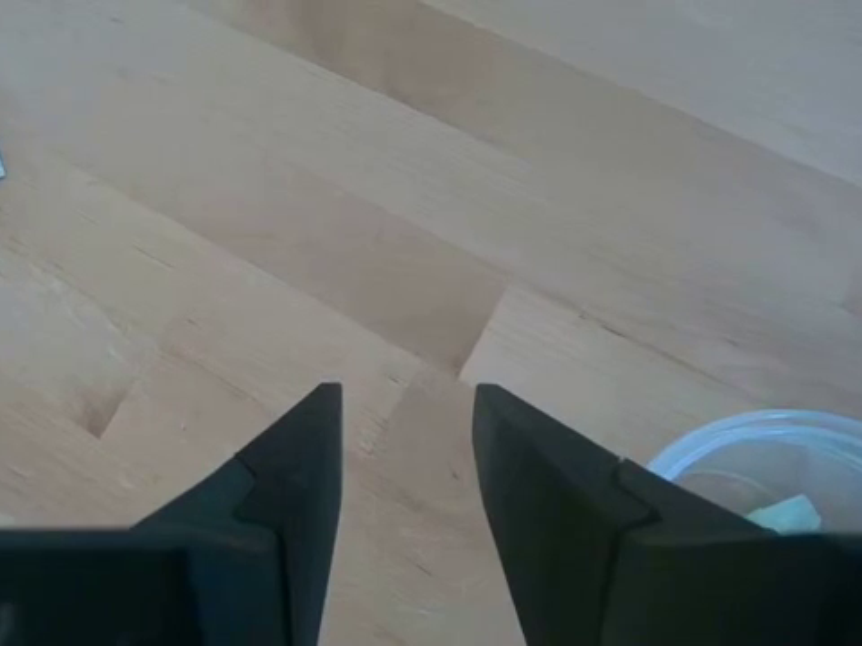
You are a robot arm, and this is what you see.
the packet at (791, 514) left or right of hand: right
the packet at (791, 514) along-axis distance ahead of gripper (mm): 69
Image vertical correction to aim the gripper at the packet at (791, 514): down
